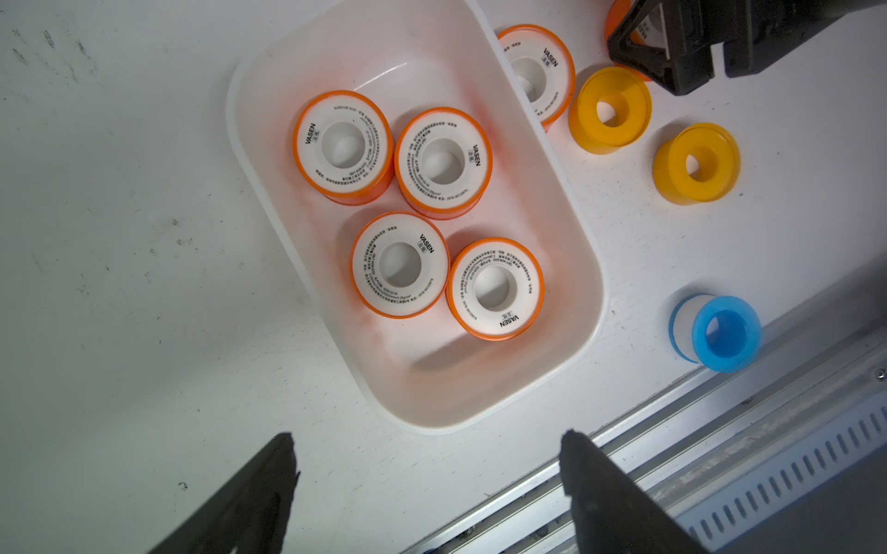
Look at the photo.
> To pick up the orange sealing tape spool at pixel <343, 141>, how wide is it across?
About 2.8 inches.
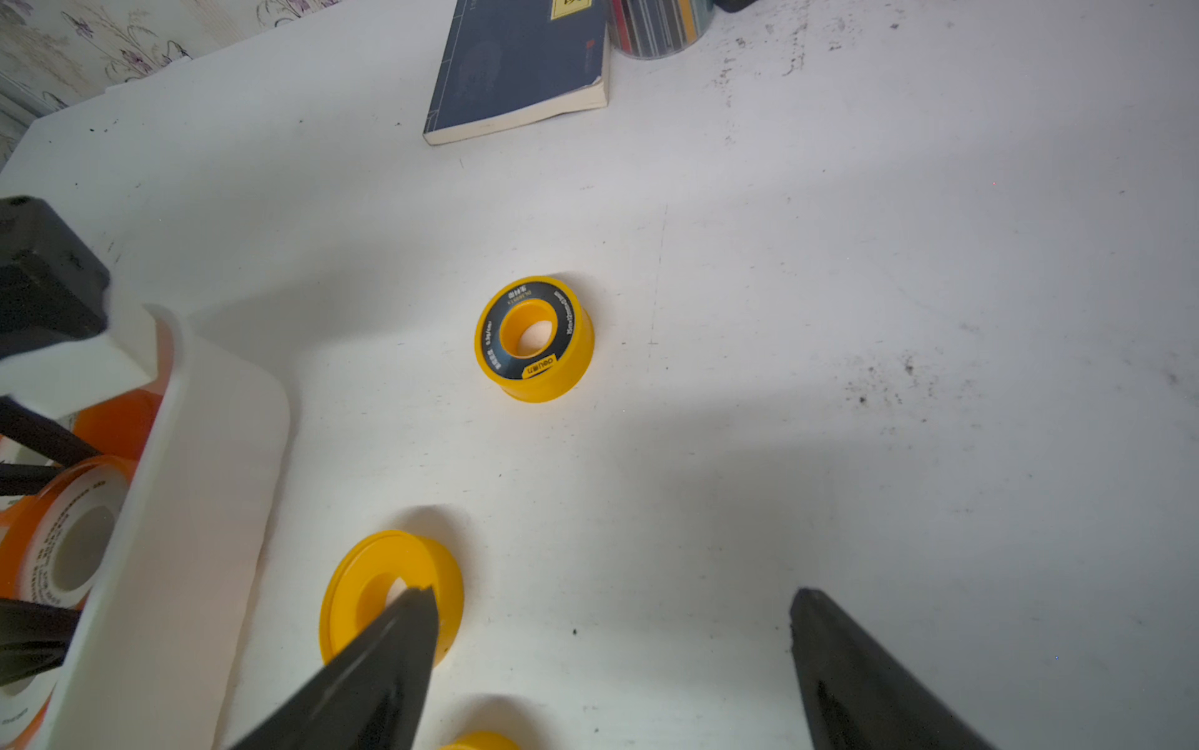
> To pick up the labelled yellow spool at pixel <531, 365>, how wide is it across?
About 2.1 inches.
